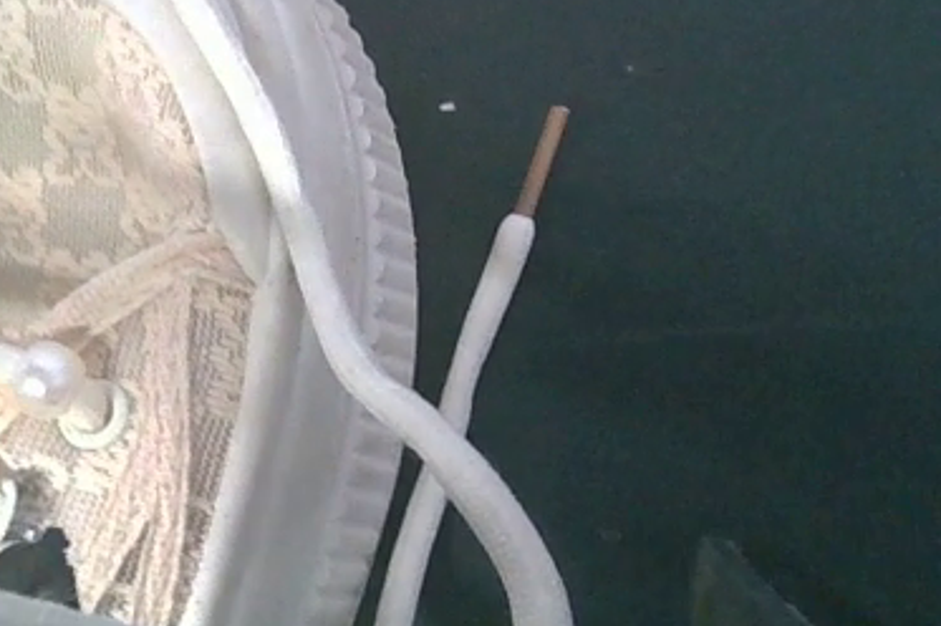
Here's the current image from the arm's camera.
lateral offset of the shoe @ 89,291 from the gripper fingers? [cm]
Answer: left 4 cm
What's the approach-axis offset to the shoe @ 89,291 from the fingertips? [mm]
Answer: 40 mm
